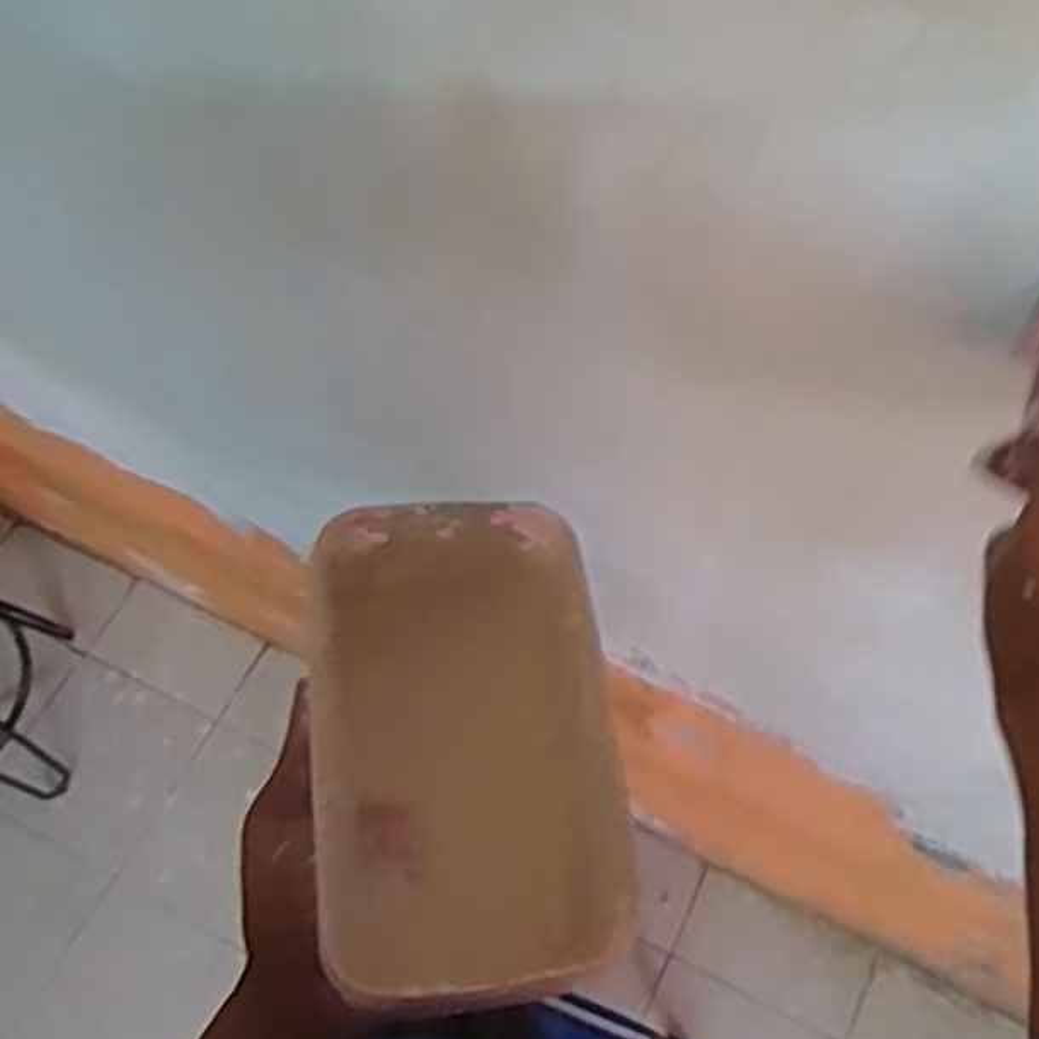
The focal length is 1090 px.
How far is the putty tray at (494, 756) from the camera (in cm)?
43.3
